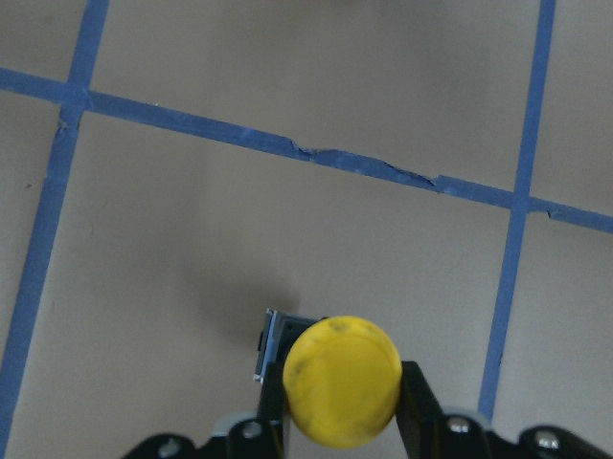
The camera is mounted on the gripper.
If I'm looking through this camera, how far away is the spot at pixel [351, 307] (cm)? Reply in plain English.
I'd estimate 23.5cm.

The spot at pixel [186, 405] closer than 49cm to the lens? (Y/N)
Y.

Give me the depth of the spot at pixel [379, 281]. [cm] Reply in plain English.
Estimated at 23.9cm.

